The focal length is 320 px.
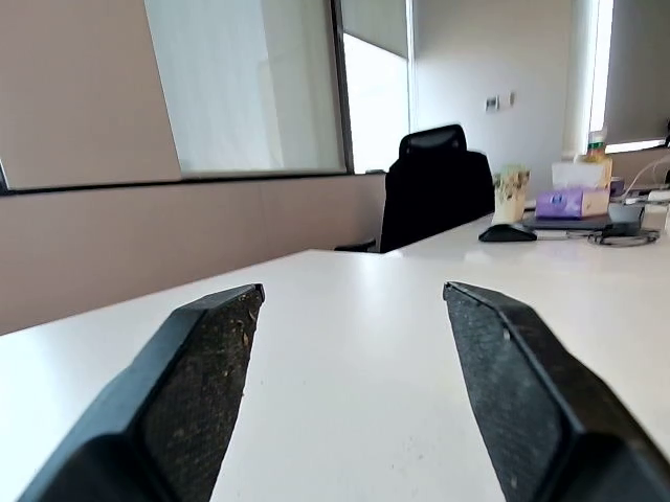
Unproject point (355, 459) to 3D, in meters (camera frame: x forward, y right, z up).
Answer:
(0.164, 0.005, -0.096)

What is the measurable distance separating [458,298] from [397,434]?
12.3 centimetres

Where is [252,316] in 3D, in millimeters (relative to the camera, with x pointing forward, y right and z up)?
(91, -27, -13)

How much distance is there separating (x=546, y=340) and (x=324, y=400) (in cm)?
17.7

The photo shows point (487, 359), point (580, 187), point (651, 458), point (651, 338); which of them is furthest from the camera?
point (580, 187)

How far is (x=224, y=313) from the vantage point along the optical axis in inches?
2.95

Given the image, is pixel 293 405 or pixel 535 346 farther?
pixel 293 405

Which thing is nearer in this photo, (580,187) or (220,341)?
(220,341)

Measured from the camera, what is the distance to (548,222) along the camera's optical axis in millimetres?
719

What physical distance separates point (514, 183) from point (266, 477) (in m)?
0.839

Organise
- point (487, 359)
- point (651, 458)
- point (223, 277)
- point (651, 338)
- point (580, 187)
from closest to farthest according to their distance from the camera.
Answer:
1. point (651, 458)
2. point (487, 359)
3. point (651, 338)
4. point (223, 277)
5. point (580, 187)

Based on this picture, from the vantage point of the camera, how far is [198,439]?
6.2 centimetres

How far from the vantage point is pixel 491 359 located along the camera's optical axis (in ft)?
0.228

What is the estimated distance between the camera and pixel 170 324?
0.067m

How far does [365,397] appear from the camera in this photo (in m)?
0.211

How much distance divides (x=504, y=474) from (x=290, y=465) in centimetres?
13.0

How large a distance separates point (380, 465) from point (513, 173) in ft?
2.663

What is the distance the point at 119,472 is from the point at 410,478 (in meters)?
0.139

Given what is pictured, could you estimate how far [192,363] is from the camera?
62 millimetres

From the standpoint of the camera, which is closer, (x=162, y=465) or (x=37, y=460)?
(x=162, y=465)

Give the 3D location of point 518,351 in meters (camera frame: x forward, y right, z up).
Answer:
(0.060, 0.033, -0.015)

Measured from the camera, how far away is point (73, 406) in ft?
0.763

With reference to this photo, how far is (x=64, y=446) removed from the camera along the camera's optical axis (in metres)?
0.044
